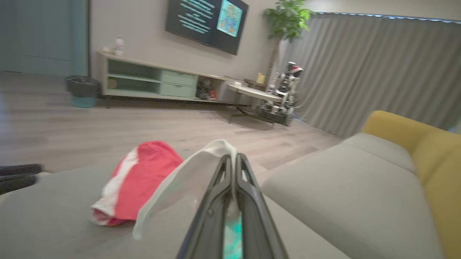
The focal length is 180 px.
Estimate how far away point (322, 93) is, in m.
3.526
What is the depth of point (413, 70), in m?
2.582
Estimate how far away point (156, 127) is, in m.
1.674
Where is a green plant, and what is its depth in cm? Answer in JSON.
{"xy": [287, 18], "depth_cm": 294.3}
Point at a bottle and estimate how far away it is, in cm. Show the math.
Pixel: (119, 41)
Opposite edges: (119, 36), (119, 55)
Apparent span = 55 - 36 = 19 px
Physical span: about 18.0 cm
Distance = focal length * physical span / apparent span = 180 * 18.0 / 19 = 170.5 cm
